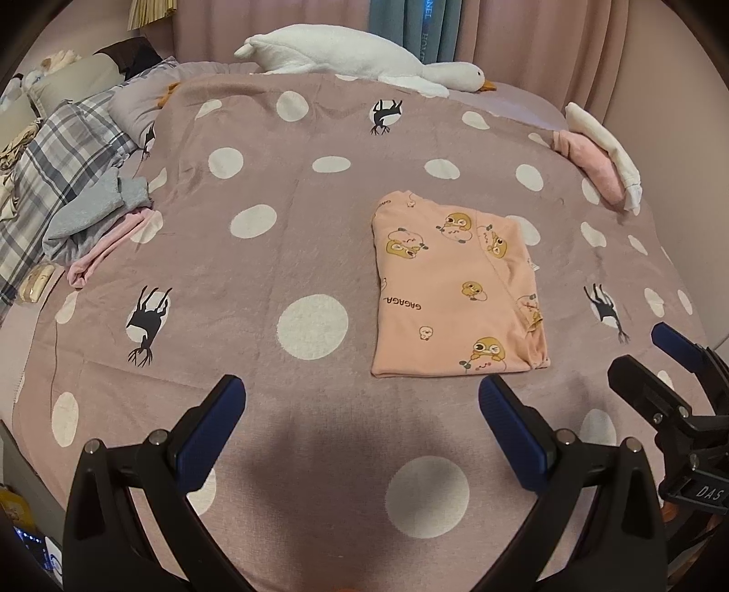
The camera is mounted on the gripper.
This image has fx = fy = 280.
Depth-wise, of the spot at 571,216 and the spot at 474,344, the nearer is the spot at 474,344.
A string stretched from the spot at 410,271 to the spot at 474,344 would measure 9.3 centimeters.
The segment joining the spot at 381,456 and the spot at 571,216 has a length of 52.2 centimeters.
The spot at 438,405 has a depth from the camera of 21.5 centimeters.
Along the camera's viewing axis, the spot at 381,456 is 18.9 centimeters out.
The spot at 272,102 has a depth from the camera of 43.1 centimeters.
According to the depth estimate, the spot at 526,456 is 6.4 centimeters from the camera.
